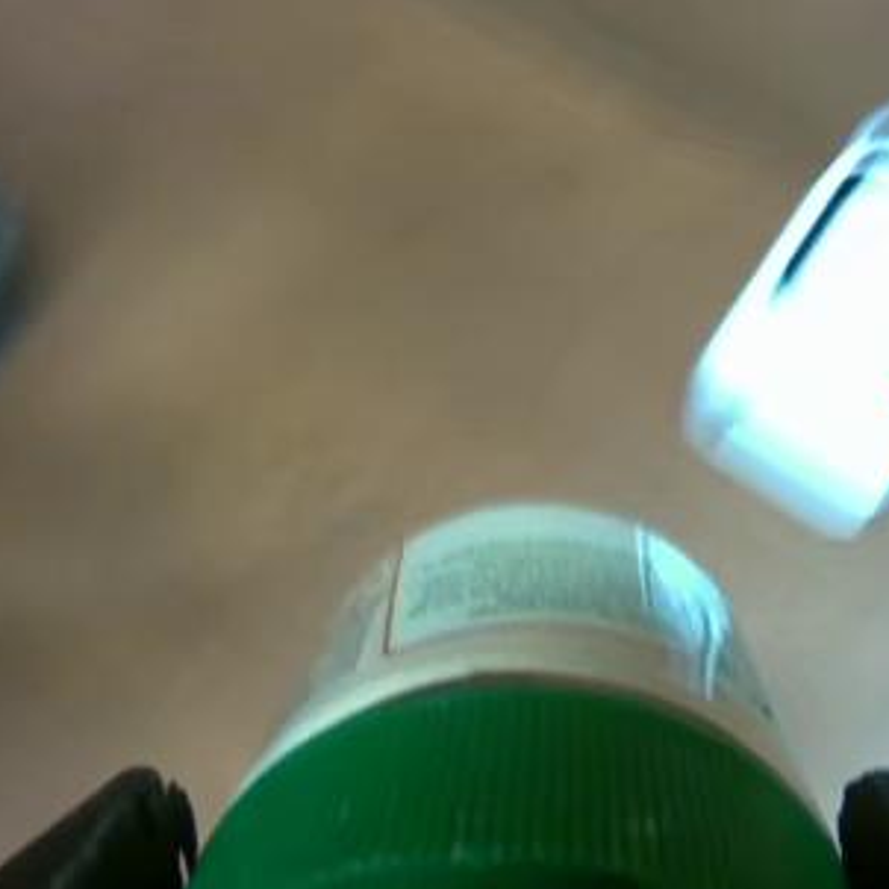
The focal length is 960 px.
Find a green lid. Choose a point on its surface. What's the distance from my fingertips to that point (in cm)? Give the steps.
Where the fingertips would meet: at (533, 823), depth ≈ 9.5 cm
Green lid: at (522, 843), depth ≈ 6.9 cm
Ahead = object depth − fingertip depth = 6.9 − 9.5 = -2.6 cm
Right of the fingertips ≈ -0.1 cm
Down from the fingertips ≈ -0.8 cm
Total distance = √(ahead² + right² + down²) = √((-2.6)² + (-0.1)² + (-0.8)²) = 2.7 cm
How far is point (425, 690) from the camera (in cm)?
8.5
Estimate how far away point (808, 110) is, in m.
0.46
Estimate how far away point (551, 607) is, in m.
0.10
